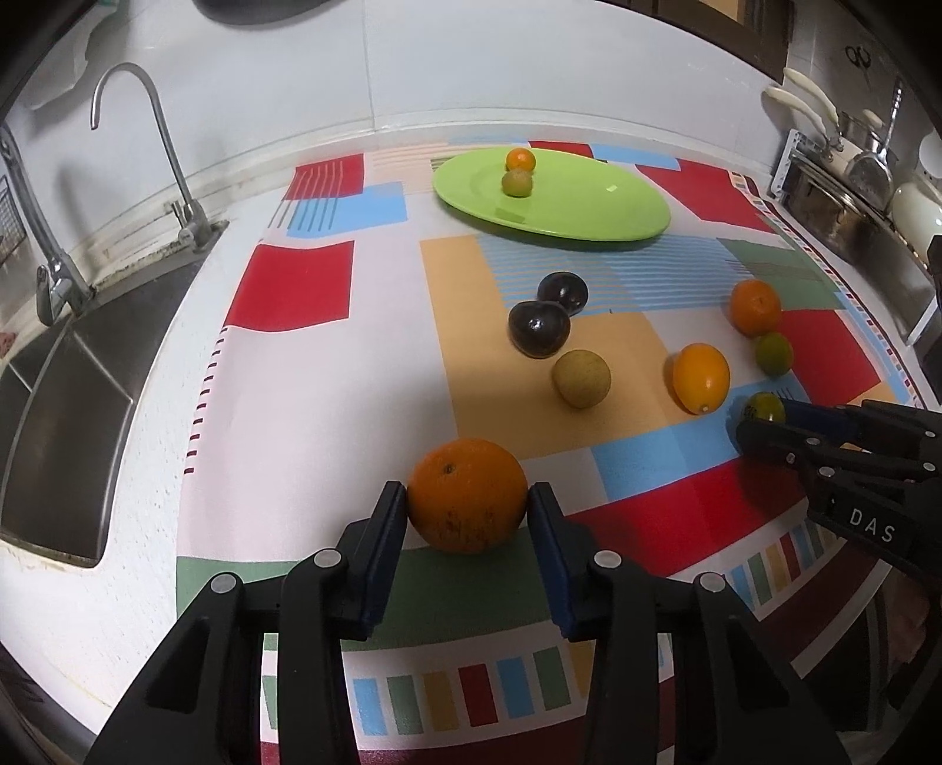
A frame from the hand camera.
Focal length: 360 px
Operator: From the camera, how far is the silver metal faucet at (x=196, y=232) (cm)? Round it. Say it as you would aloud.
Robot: Twenty-nine centimetres
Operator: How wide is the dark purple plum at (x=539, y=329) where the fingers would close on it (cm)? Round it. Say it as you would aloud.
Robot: Three centimetres
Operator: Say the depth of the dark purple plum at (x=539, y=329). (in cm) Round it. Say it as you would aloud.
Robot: Seventeen centimetres
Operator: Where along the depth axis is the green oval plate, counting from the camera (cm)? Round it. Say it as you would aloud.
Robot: Twenty-nine centimetres
